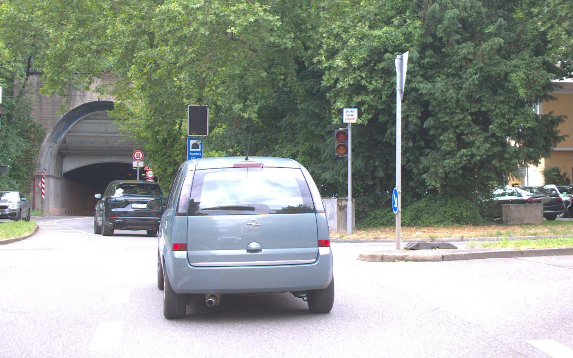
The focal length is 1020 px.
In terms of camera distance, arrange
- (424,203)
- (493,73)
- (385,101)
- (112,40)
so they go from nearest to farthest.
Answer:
(493,73), (385,101), (424,203), (112,40)

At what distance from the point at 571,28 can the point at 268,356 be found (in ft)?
70.2

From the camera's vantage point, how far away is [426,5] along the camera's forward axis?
28935 millimetres

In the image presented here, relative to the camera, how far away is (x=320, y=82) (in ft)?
102

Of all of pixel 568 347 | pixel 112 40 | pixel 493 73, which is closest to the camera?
pixel 568 347

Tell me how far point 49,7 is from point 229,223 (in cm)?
3716

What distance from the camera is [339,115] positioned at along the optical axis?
103 feet

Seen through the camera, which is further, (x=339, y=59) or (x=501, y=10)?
(x=339, y=59)

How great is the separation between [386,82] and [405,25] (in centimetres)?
183

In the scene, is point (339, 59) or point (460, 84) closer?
point (460, 84)

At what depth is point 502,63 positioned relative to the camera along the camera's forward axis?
86.8 feet

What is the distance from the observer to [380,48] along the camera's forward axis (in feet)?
92.9

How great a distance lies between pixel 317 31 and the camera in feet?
115

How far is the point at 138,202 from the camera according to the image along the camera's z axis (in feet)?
94.0

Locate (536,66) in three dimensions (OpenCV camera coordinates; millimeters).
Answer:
(6676, -2868, 27130)

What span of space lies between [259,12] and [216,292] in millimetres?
20971

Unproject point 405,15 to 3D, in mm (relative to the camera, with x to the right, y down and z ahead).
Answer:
(3486, -4572, 29526)

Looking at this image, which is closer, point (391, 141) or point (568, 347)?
point (568, 347)

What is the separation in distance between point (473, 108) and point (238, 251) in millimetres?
19248

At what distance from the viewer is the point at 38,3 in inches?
1767

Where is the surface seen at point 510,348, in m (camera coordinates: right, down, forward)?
(1.89, 1.44, 8.54)

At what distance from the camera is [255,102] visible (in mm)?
34421

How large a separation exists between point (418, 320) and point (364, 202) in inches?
848
